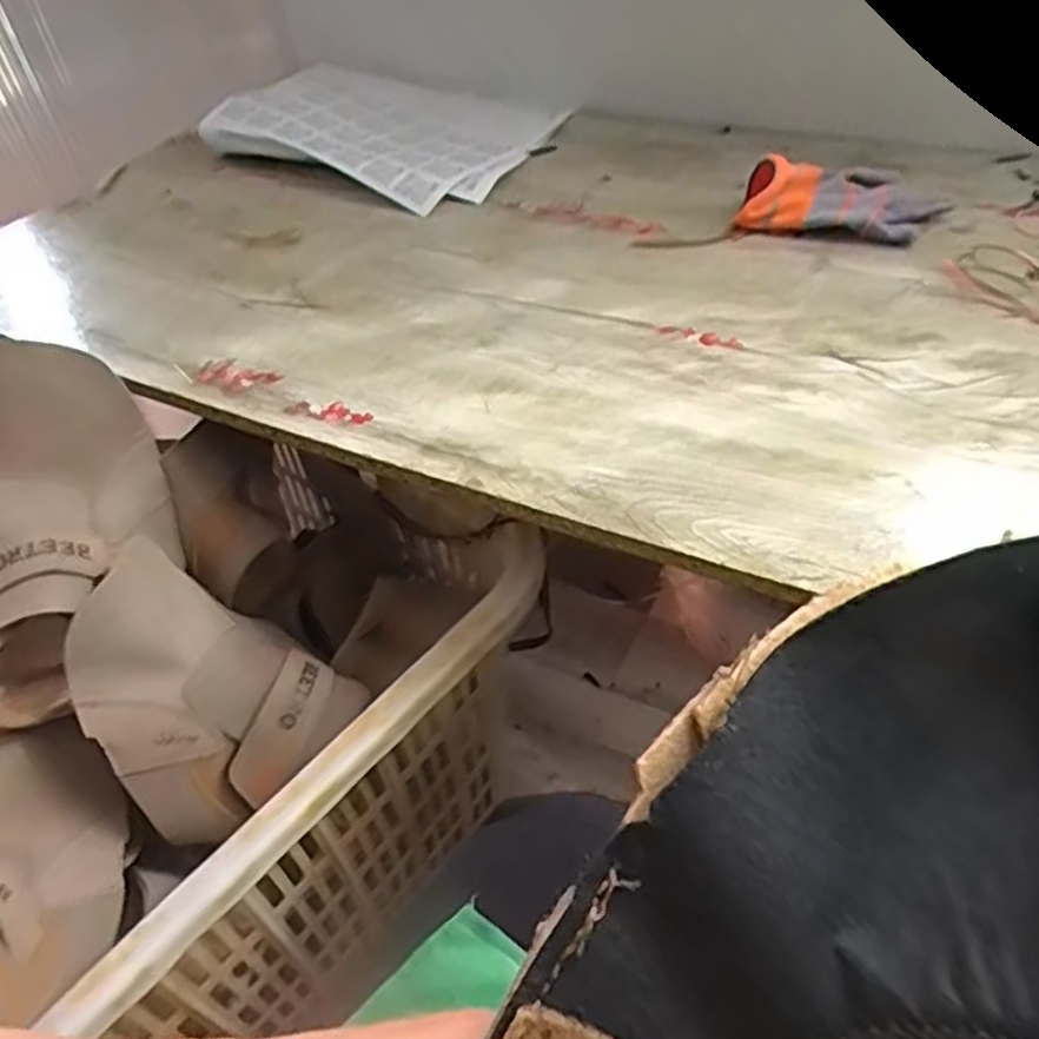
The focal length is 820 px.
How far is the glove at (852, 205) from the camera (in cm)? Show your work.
Endpoints: (746, 191), (947, 209)
Actual size: about 17.9 cm
Size in the image = sqrt((947 - 746)^2 + (209 - 191)^2) = 202 px
Depth = focal length * actual size / size in the image = 820 * 17.9 / 202 = 72.7 cm
